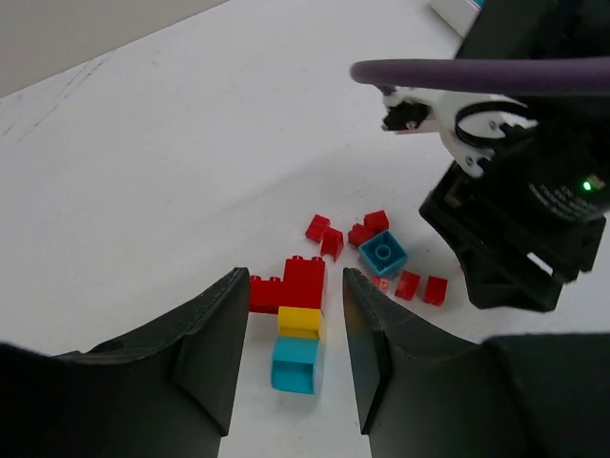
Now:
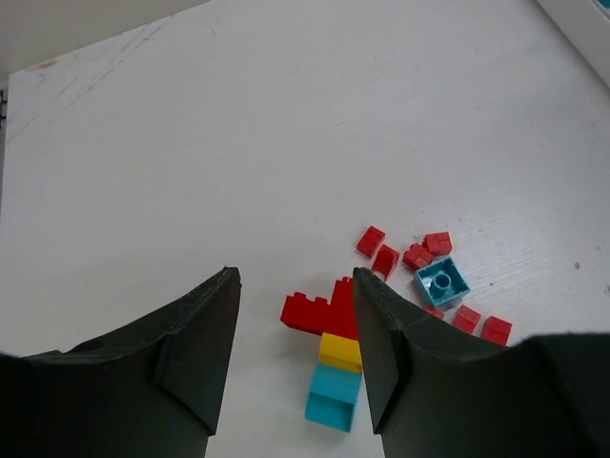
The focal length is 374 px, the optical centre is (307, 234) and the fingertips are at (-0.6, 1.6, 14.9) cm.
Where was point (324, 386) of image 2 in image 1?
[285, 353]
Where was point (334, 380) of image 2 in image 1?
[293, 347]
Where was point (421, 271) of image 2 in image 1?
[364, 246]
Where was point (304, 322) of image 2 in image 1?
[262, 302]
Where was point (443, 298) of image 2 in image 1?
[385, 266]
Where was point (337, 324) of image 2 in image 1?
[292, 298]
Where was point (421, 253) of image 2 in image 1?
[362, 231]
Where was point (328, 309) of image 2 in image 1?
[282, 286]
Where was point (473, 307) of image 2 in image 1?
[413, 271]
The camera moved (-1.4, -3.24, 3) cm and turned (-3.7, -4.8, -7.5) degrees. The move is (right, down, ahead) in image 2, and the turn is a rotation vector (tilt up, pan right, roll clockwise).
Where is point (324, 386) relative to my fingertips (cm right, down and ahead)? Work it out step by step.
In image 1: (285, 353)
Lens distortion: small
Corrected for the turn = (285, 353) rotated by (3.7, 4.8, 7.5) degrees = (303, 325)
Disparity in y = 325 − 386 = -61 px
Pixels from centre = 325 − 234 = 91 px
Depth = (focal length × move down − pixels from centre × move ahead) / disparity = (374 × (-3.24) − 91 × 3) / (-61) = (-1211.76 − 273) / (-61) = -1484.76 / (-61) = 24.3 cm
Right of the camera = (x − centre x) × depth / focal length = (324 − 307) × 24.3 / 374 = 1.1 cm
Down from the camera = (y − centre y) × depth / focal length = (386 − 234) × 24.3 / 374 = 9.9 cm
Offset = (right, down, depth) − fingertips = (1.1, 9.9, 24.3) − (-0.6, 1.6, 14.9) = (1.7, 8.3, 9.4) cm
Between the fingers? no
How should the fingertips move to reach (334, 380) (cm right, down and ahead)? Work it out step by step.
In image 1: (293, 347)
Lens distortion: small
Corrected for the turn = (293, 347) rotated by (3.7, 4.8, 7.5) degrees = (311, 320)
Disparity in y = 320 − 380 = -60 px
Pixels from centre = 320 − 234 = 86 px
Depth = (focal length × move down − pixels from centre × move ahead) / disparity = (374 × (-3.24) − 86 × 3) / (-60) = (-1211.76 − 258) / (-60) = -1469.76 / (-60) = 24.5 cm
Right of the camera = (x − centre x) × depth / focal length = (334 − 307) × 24.5 / 374 = 1.8 cm
Down from the camera = (y − centre y) × depth / focal length = (380 − 234) × 24.5 / 374 = 9.6 cm
Offset = (right, down, depth) − fingertips = (1.8, 9.6, 24.5) − (-0.6, 1.6, 14.9) = (2.4, 8.0, 9.6) cm
Between the fingers? no
